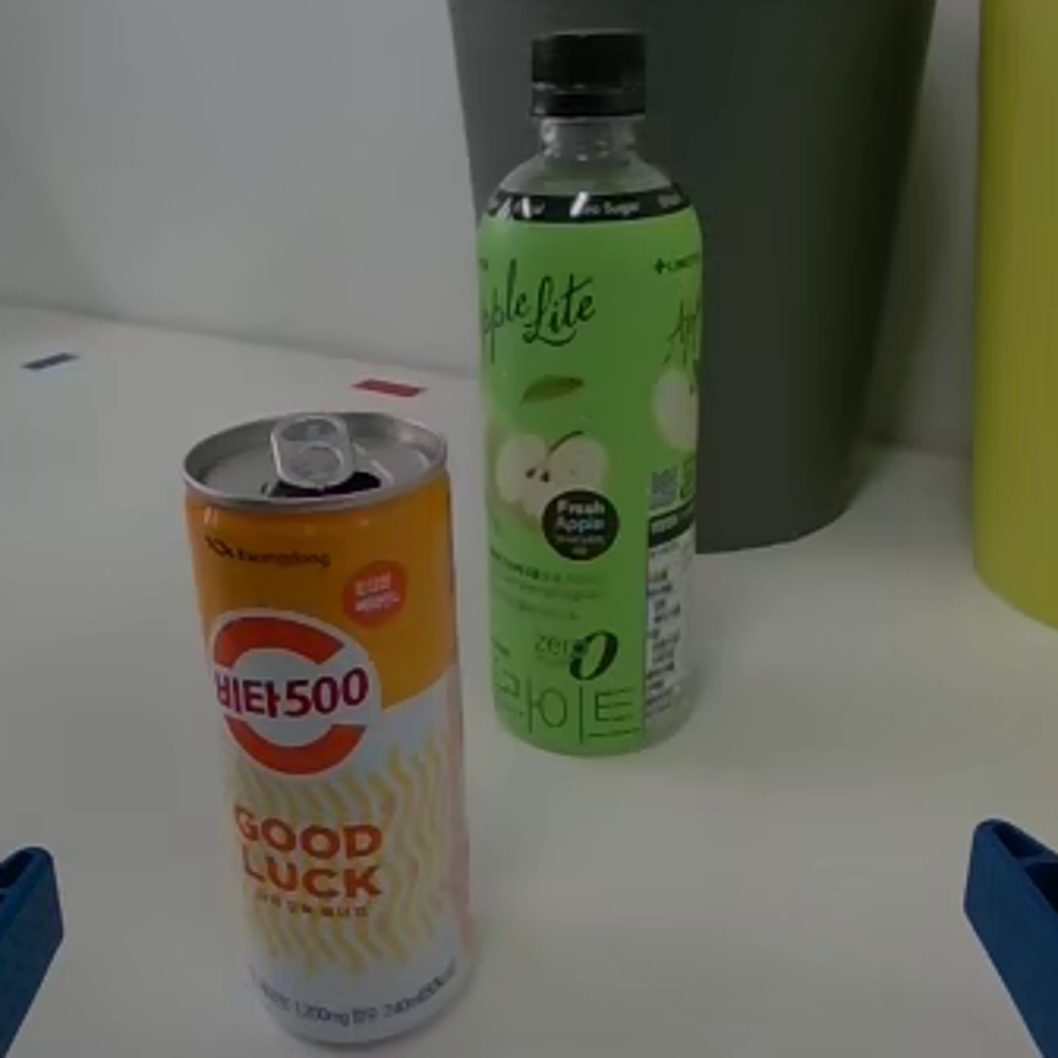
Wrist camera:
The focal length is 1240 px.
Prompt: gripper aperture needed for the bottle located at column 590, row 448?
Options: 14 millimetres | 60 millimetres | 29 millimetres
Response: 60 millimetres

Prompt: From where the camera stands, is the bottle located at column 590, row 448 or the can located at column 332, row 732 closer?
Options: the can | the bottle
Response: the can

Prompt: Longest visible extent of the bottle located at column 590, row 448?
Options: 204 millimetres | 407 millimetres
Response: 204 millimetres

